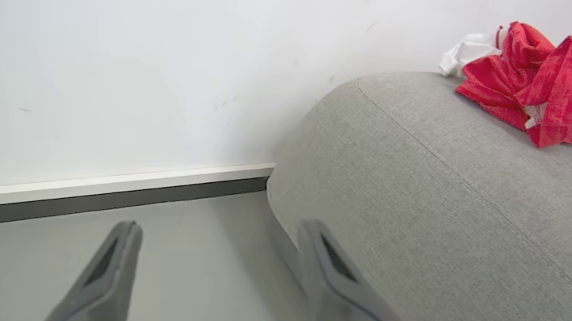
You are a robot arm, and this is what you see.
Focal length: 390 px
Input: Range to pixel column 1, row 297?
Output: 17.3 inches
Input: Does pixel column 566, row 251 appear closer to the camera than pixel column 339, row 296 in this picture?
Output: No
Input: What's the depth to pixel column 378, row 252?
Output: 18.0 inches
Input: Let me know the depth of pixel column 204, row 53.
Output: 21.5 inches
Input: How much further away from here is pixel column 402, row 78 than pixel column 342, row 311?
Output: 18.6 inches
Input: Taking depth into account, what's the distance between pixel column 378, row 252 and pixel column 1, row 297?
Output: 19.1 inches
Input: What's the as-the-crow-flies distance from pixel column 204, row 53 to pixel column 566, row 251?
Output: 17.9 inches
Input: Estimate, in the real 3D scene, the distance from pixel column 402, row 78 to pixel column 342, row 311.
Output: 20.1 inches
